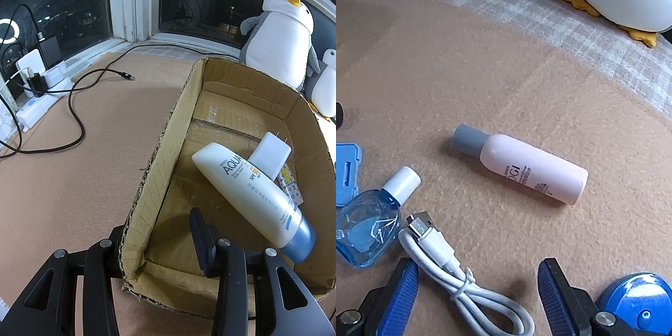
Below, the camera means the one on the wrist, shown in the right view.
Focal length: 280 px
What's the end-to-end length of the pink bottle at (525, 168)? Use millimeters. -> 72mm end to end.
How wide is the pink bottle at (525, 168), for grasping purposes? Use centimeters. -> Around 2.0cm, I'd say.
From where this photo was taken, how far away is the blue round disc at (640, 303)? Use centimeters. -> 11.3cm.
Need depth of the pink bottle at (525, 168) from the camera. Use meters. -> That's 0.133m.
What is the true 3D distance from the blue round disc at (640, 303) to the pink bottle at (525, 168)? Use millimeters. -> They're about 90mm apart.
